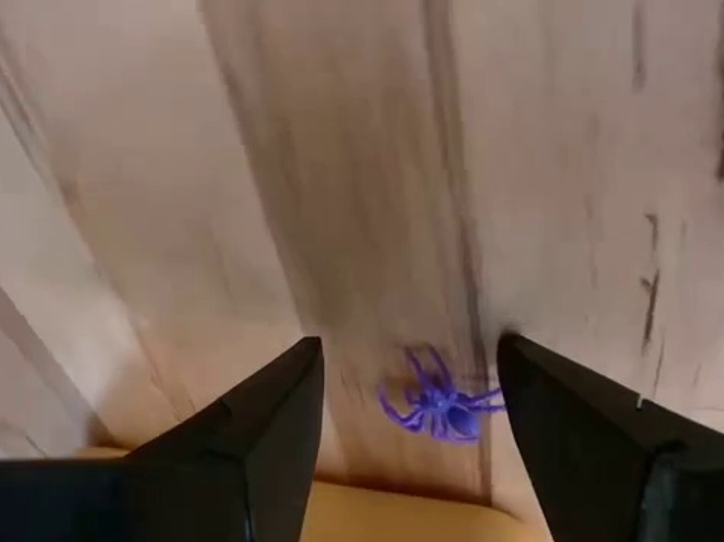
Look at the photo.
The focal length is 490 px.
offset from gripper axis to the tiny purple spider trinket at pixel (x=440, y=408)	right: 6 mm, down: 19 mm
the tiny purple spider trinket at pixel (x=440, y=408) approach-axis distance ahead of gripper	7 mm
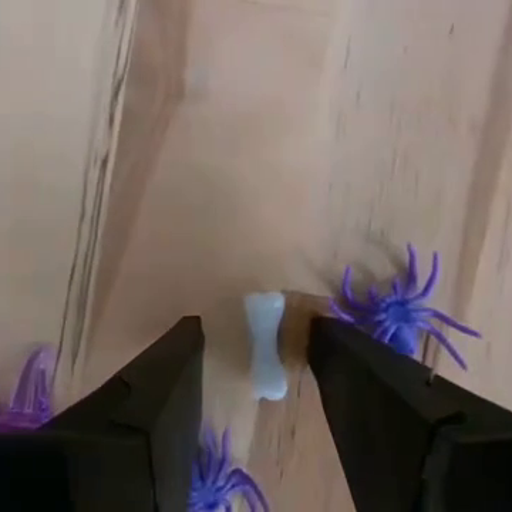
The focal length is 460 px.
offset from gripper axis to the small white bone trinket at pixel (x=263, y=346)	left: 1 mm, down: 3 mm
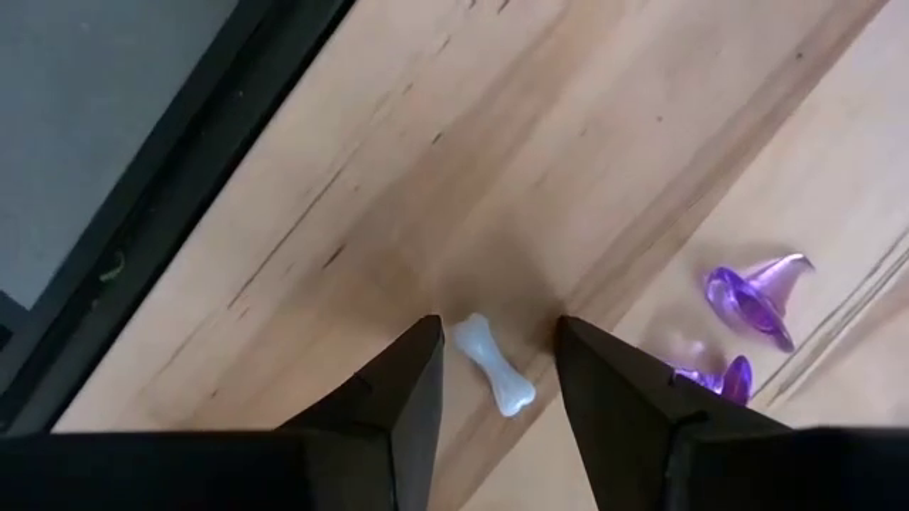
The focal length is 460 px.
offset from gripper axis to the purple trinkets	right: 56 mm, up: 9 mm
